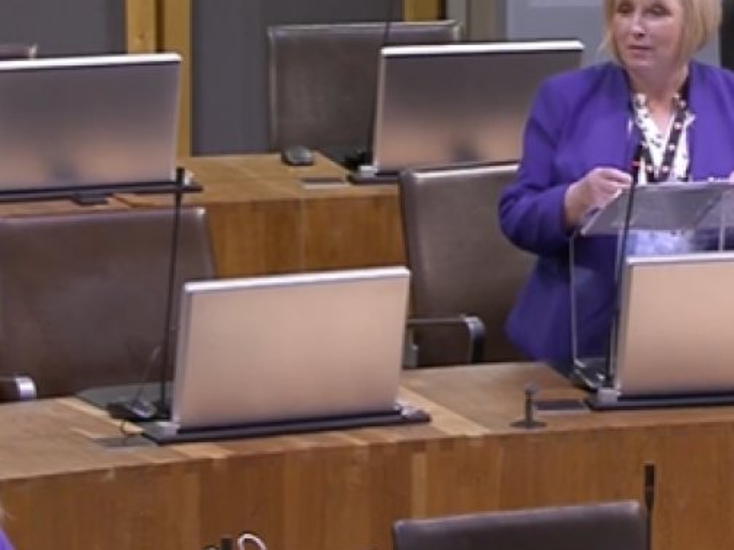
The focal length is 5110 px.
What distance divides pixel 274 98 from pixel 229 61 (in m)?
3.32

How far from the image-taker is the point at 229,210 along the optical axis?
10.5 metres

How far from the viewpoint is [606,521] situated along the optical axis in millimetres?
6747

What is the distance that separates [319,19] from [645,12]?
769cm

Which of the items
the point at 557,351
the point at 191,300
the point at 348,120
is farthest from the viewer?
the point at 348,120

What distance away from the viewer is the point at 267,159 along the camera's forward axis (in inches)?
456

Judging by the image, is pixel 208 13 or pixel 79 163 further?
pixel 208 13

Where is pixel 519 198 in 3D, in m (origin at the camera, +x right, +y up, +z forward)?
(0.25, 0.13, 8.38)

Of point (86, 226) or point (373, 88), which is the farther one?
point (373, 88)

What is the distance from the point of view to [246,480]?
7272mm

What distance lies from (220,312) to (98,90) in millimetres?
3128

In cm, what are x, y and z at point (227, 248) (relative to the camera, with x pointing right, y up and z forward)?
(-29, 6, 1056)

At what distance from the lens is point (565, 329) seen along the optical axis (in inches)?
333

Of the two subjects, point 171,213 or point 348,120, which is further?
point 348,120

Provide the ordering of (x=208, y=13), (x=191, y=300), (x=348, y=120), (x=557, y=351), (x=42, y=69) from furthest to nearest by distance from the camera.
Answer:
1. (x=208, y=13)
2. (x=348, y=120)
3. (x=42, y=69)
4. (x=557, y=351)
5. (x=191, y=300)

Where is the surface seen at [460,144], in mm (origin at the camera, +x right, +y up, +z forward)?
(201, 278, 10909)

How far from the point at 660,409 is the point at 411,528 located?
4.44ft

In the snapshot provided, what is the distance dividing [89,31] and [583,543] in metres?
8.83

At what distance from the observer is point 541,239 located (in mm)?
8283

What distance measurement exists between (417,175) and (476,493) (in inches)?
89.6

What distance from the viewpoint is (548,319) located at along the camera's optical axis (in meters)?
8.52

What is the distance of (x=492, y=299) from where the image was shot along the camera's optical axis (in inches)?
391

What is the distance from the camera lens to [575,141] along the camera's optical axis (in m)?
8.39
